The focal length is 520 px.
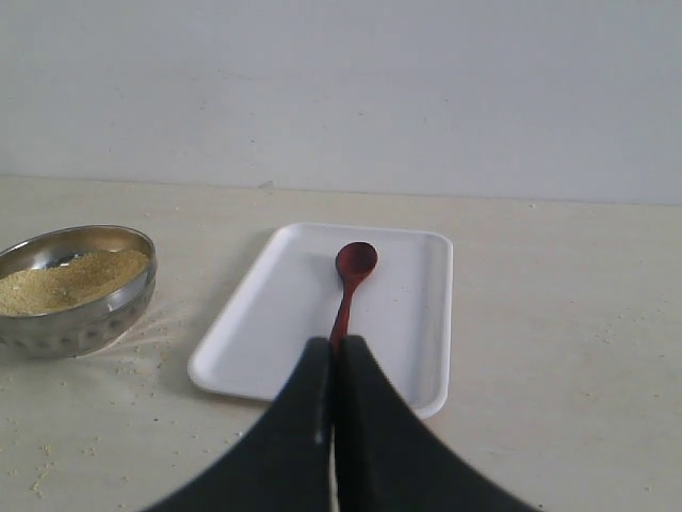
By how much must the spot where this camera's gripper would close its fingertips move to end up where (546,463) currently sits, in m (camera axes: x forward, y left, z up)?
(0.214, -0.131, -0.113)

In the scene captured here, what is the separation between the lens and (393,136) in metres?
0.656

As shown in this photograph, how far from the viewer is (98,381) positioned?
406mm

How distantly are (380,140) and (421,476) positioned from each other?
2.015 ft

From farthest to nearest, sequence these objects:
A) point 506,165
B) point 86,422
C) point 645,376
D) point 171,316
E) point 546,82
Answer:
point 506,165 → point 546,82 → point 171,316 → point 645,376 → point 86,422

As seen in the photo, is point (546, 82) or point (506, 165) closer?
point (546, 82)

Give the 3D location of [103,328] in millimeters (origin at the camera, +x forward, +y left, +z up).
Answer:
(403, 178, -72)

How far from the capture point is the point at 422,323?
458 millimetres

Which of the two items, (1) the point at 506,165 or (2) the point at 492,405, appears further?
(1) the point at 506,165

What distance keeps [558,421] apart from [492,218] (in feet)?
1.020

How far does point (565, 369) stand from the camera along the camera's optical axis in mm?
406

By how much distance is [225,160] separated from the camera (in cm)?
71.2

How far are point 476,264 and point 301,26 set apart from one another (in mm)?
333

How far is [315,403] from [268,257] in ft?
1.536

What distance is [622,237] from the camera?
23.07 inches

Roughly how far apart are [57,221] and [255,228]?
0.247 m

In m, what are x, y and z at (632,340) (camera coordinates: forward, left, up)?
(0.435, -0.241, -0.088)

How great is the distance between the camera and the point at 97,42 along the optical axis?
652 millimetres

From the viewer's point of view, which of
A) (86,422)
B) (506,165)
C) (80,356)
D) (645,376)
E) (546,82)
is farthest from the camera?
(506,165)

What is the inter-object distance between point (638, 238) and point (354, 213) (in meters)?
0.320

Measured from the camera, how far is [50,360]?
0.429 m

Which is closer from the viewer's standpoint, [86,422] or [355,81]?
[86,422]

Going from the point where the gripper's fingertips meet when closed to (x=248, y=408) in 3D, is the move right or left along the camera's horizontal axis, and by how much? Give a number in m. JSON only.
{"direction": "left", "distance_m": 0.064}

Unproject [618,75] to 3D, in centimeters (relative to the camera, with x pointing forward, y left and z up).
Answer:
(57.6, -30.4, 17.2)

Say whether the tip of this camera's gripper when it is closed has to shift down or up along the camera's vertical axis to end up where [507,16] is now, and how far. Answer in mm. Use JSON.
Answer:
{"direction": "up", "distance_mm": 263}

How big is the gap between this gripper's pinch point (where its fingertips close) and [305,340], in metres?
0.328

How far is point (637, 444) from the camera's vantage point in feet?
1.132
